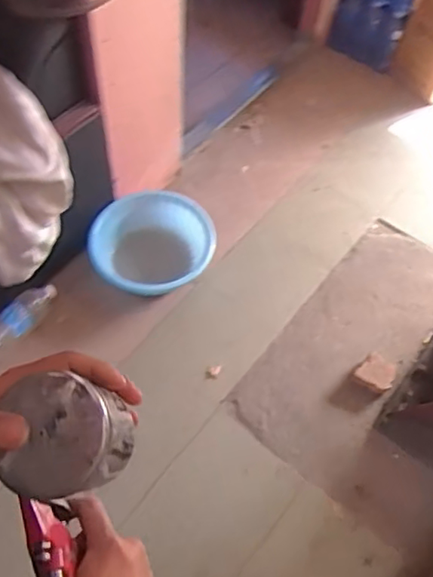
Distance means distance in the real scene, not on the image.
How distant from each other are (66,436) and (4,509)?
1203 mm

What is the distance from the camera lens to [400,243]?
2.01m

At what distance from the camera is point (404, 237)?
2020 mm

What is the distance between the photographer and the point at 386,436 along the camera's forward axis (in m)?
1.66

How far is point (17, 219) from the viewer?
4.679 ft

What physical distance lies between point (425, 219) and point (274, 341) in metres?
0.72

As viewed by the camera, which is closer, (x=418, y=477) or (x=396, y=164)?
(x=418, y=477)

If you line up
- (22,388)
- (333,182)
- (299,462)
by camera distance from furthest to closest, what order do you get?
1. (333,182)
2. (299,462)
3. (22,388)

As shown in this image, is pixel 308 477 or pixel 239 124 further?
pixel 239 124

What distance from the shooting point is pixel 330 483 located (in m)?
1.60

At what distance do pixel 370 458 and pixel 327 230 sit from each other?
75.0 cm

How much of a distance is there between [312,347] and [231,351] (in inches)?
9.86

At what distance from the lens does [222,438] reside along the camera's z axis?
1648 millimetres

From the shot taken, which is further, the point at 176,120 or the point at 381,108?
the point at 381,108

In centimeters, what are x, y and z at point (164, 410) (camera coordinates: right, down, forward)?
(-14.8, 34.4, 167.2)

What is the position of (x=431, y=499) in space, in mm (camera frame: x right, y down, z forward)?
(556, 545, 1557)

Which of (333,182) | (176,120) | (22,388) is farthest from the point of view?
(333,182)

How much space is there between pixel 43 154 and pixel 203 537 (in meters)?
1.03

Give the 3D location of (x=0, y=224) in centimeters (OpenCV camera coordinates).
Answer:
(-51.5, -15.3, 139.7)

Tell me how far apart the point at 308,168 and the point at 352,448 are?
1007mm

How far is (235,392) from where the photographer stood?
170.0 centimetres

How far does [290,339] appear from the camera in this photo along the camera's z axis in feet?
5.88

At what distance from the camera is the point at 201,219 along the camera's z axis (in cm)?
189.9
